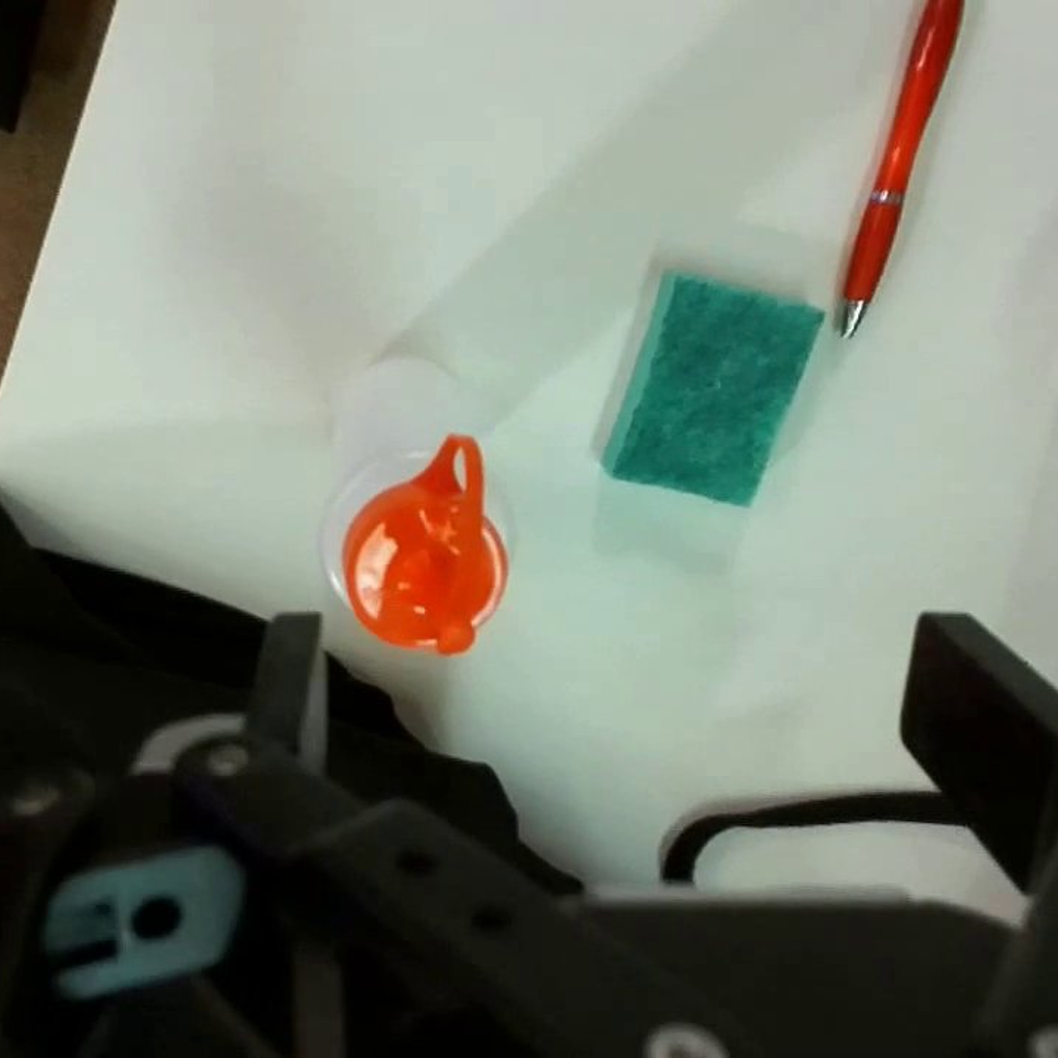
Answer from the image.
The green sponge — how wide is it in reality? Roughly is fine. 6 centimeters.
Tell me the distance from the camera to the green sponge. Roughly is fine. 41 centimeters.
